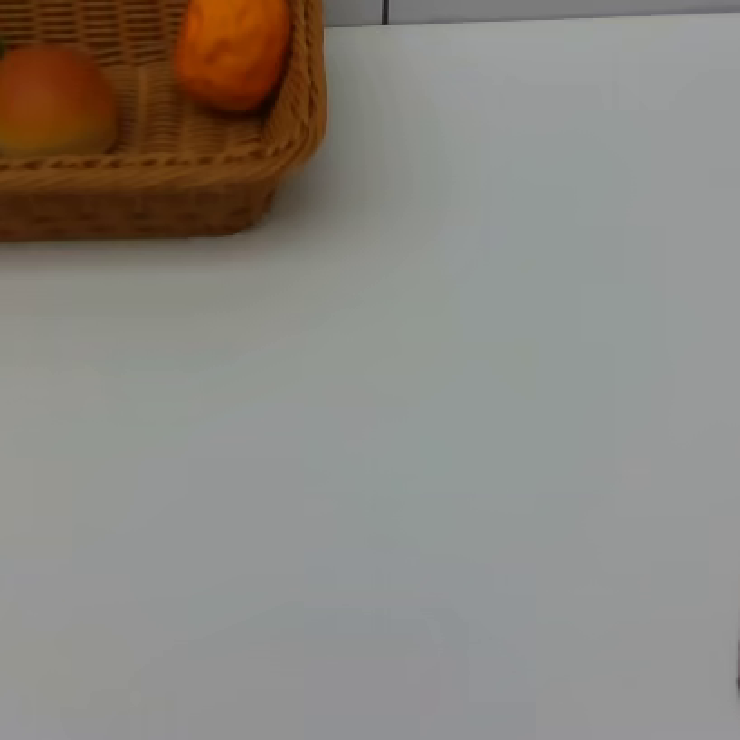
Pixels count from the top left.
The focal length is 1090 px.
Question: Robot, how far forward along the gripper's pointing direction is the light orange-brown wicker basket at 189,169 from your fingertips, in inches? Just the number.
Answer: 14.7

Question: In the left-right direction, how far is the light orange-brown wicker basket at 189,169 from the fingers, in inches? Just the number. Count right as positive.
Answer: -2.1

